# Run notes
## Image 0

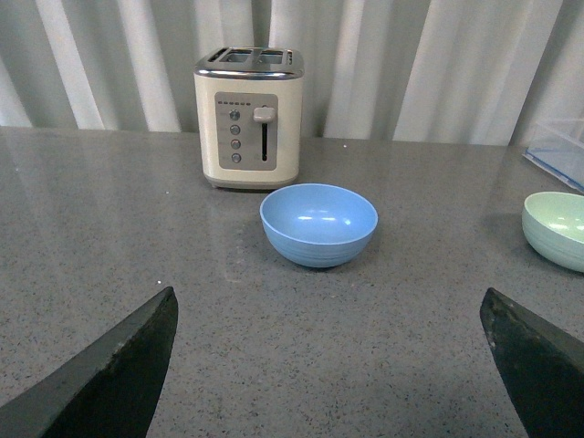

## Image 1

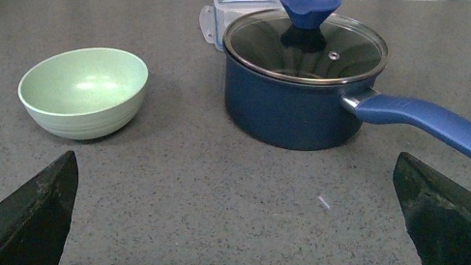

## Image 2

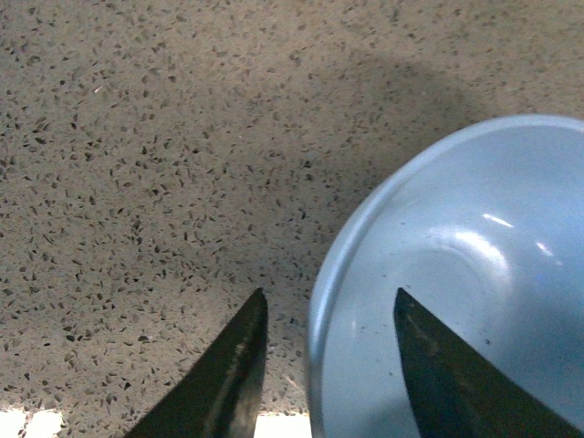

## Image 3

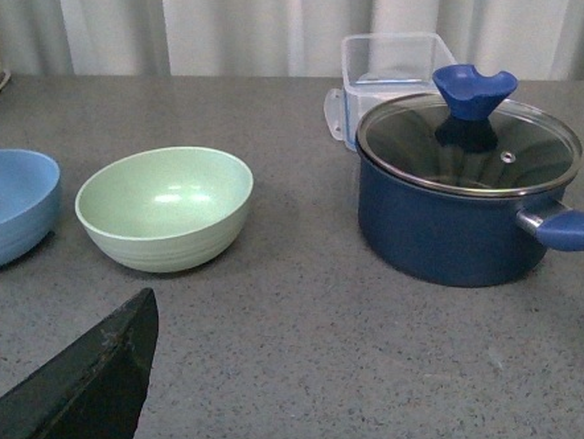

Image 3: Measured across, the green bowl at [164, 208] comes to 0.13 metres.
